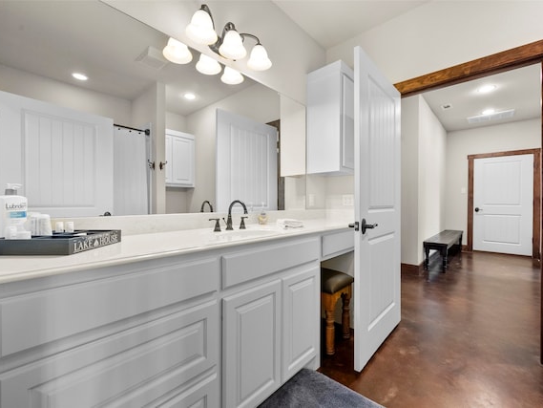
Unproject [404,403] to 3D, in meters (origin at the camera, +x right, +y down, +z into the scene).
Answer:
(0.69, 1.04, 1.35)

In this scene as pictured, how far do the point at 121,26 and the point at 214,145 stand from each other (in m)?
0.77

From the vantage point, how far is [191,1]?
1520mm

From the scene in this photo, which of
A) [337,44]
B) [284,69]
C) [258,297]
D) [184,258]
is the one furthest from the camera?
[337,44]

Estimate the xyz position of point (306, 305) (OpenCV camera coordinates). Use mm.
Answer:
(197, 563, 1437)

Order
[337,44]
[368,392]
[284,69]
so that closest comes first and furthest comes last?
[368,392] < [284,69] < [337,44]

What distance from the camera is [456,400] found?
137 cm

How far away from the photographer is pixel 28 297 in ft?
1.92

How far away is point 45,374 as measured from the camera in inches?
24.4

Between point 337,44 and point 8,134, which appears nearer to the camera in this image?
point 8,134

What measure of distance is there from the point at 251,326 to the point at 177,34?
1604 mm

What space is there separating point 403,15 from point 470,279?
3343mm

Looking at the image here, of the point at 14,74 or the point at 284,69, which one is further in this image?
the point at 284,69

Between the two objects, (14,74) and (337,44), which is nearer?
(14,74)

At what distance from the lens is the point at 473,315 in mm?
2395

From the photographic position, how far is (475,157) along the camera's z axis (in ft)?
18.1

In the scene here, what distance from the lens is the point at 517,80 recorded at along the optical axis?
348 centimetres

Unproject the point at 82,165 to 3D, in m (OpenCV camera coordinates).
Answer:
(-0.84, -0.17, 1.15)

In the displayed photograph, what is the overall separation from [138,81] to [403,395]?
7.26ft

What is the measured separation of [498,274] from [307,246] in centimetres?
393

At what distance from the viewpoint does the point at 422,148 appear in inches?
160

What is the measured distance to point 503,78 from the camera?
11.2 feet

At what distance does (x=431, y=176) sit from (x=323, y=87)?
344 cm
